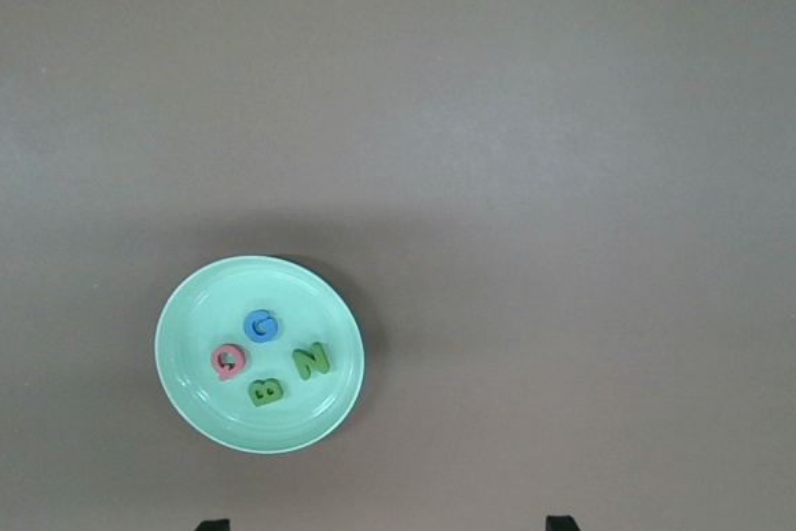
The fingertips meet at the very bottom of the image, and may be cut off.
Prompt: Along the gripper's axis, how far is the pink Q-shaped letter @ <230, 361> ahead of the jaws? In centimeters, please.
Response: 36.7 centimeters.

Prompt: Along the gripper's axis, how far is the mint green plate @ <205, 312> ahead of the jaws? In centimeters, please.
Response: 35.9 centimeters.

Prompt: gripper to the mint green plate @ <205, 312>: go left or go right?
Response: Left.

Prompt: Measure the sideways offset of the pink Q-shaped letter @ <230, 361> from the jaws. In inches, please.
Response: 7.0 inches left.

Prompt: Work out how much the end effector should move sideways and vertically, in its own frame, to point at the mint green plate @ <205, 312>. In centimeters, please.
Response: 19.7 centimeters left / 3.7 centimeters up.

